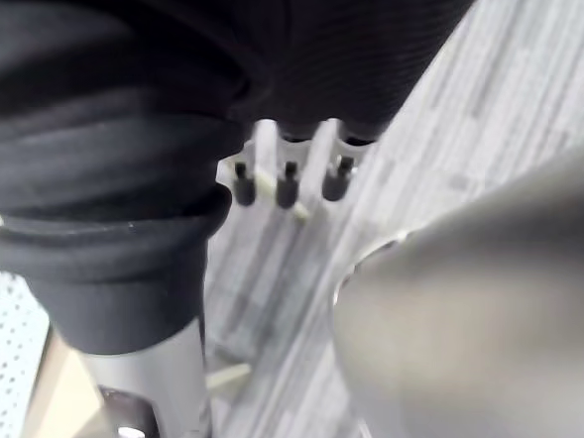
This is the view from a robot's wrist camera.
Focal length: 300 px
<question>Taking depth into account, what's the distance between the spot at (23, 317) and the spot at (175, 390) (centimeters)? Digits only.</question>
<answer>22.6</answer>
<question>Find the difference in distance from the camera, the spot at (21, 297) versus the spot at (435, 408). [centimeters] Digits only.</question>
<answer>10.7</answer>
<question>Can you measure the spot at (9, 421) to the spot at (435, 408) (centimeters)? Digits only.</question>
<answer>30.9</answer>
